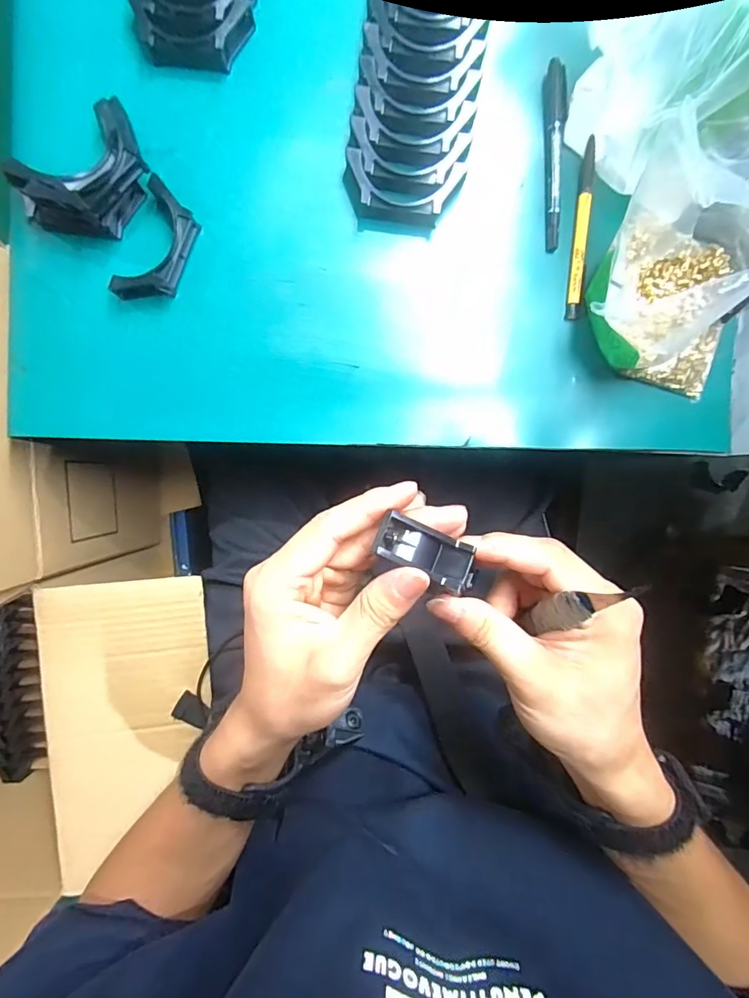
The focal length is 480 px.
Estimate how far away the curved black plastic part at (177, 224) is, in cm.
37.3
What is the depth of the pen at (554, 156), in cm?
37.6
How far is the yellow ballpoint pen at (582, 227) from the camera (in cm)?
38.2
